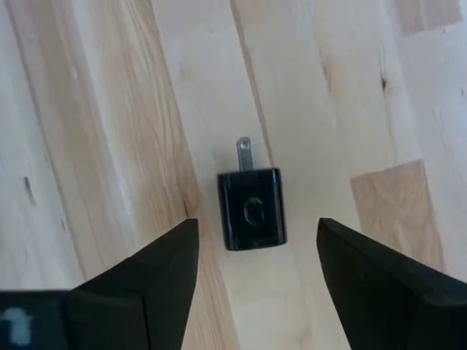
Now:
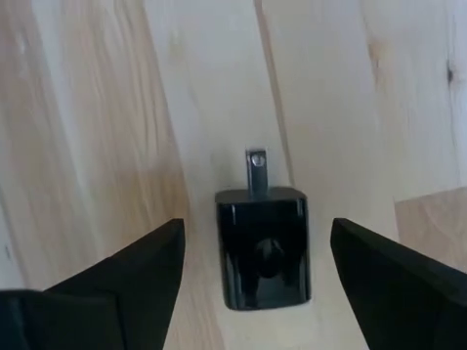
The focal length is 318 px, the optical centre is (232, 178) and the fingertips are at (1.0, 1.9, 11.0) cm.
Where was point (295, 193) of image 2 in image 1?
[273, 168]
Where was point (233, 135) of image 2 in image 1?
[227, 132]
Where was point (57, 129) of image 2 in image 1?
[100, 133]
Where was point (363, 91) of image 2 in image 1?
[321, 98]
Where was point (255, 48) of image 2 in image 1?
[241, 70]
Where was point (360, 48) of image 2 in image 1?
[317, 69]
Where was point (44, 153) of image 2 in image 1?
[90, 151]
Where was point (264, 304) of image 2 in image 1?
[252, 246]
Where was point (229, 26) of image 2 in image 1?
[222, 56]
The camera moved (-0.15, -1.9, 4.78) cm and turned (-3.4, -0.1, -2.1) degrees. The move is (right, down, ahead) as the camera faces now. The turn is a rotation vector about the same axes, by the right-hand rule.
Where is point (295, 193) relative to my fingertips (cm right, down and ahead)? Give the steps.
Match in image 1: (273, 168)
Lens distortion: small
With the camera's turn undone = (273, 168) rotated by (3.4, 0.1, 2.1) degrees = (274, 151)
Shift in y = 151 - 193 = -42 px
Pixels from centre = 151 - 178 = -27 px
Depth = (focal length * move down - pixels from centre * move ahead) / shift = (318 * (-1.9) - (-27) * 4.78) / (-42) = (-604.2 - (-129.06)) / (-42) = -475.14 / (-42) = 11.3 cm
Right of the camera = (x - centre x) * depth / focal length = (295 - 232) * 11.3 / 318 = 2.2 cm
Down from the camera = (y - centre y) * depth / focal length = (193 - 178) * 11.3 / 318 = 0.5 cm
From the fingertips = (right, down, depth) - fingertips = (2.2, 0.5, 11.3) - (1.0, 1.9, 11.0) = (1.2, -1.4, 0.3) cm
If I closed now, would that point be between the fingertips? maybe
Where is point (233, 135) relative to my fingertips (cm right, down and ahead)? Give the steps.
Match in image 1: (227, 132)
Lens distortion: small
With the camera's turn undone = (227, 132) rotated by (3.4, 0.1, 2.1) degrees = (230, 112)
Shift in y = 112 - 135 = -23 px
Pixels from centre = 112 - 178 = -66 px
Depth = (focal length * move down - pixels from centre * move ahead) / shift = (318 * (-1.9) - (-66) * 4.78) / (-23) = (-604.2 - (-315.48)) / (-23) = -288.72 / (-23) = 12.6 cm
Right of the camera = (x - centre x) * depth / focal length = (233 - 232) * 12.6 / 318 = 0.0 cm
Down from the camera = (y - centre y) * depth / focal length = (135 - 178) * 12.6 / 318 = -1.7 cm
From the fingertips = (right, down, depth) - fingertips = (0.0, -1.7, 12.6) - (1.0, 1.9, 11.0) = (-1.0, -3.6, 1.6) cm
If I closed now, would that point be between the fingertips? no
